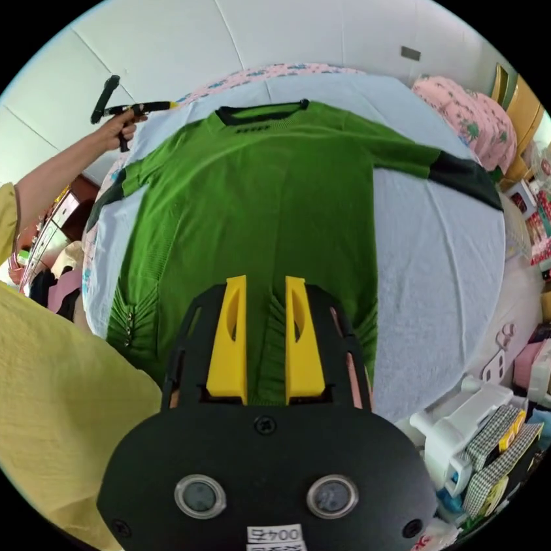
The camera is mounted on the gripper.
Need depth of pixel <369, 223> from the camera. 25.0 cm.
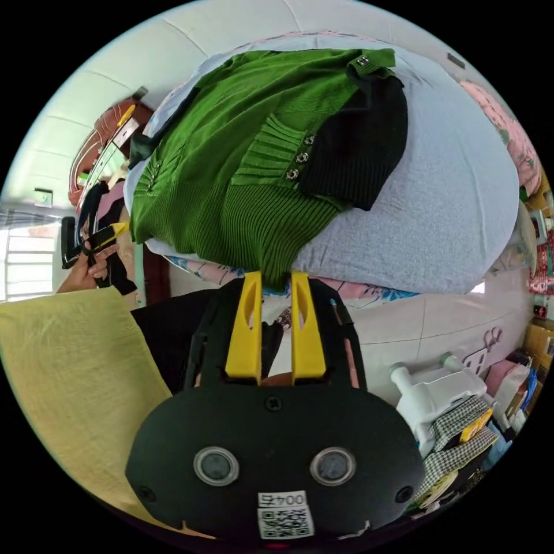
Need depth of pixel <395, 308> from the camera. 80.4 cm.
